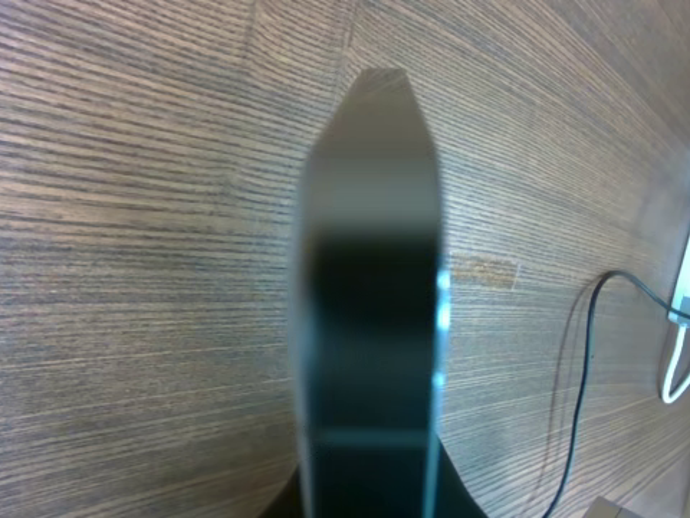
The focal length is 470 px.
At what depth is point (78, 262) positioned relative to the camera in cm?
13.7

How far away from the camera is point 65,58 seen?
126mm

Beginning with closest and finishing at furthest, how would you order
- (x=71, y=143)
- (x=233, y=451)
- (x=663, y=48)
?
(x=71, y=143) → (x=233, y=451) → (x=663, y=48)

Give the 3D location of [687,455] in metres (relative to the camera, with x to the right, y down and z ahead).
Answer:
(0.551, 0.316, 0.699)

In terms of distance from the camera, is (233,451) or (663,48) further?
(663,48)

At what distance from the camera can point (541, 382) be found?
0.326 m

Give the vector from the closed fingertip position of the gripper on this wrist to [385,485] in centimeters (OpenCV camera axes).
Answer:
(-0.1, -0.6, -3.8)

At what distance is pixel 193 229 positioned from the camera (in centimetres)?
15.5

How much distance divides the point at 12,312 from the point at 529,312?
0.881ft

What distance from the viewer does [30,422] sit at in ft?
0.452

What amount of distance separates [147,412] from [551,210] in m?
0.250

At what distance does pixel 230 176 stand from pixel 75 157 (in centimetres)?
4.4

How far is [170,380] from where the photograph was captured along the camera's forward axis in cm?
16.0

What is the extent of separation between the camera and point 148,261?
14.8 centimetres

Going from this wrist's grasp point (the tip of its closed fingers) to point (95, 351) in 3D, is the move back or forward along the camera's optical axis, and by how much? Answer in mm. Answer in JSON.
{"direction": "forward", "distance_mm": 49}

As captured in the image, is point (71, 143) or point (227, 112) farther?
point (227, 112)

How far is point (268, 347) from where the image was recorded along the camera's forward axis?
0.592 ft

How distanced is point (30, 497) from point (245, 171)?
0.116 m

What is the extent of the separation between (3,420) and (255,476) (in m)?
0.090

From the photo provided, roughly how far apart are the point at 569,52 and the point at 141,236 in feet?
0.853

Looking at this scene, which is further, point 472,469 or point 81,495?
point 472,469

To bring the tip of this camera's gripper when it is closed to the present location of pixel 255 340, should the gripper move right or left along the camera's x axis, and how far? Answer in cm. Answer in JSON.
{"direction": "left", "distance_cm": 3.9}

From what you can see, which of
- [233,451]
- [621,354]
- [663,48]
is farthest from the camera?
[621,354]

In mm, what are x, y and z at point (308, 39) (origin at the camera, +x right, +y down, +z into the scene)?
(-13, -78, 167)

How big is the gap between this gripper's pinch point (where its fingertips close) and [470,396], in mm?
197

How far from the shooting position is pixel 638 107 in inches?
13.42

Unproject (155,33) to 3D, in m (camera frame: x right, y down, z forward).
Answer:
(-0.054, -0.065, 0.137)
